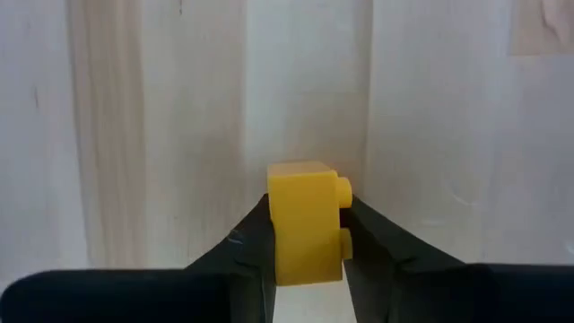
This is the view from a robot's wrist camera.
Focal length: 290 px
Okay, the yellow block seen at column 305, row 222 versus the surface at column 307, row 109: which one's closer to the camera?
the yellow block seen at column 305, row 222
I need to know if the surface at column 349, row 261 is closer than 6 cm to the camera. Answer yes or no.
no
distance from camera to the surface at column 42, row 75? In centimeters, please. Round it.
12 cm
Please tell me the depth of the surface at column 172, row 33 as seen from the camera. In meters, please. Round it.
0.11 m
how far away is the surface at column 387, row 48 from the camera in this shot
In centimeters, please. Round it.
10 cm
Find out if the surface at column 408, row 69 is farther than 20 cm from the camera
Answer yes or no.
no
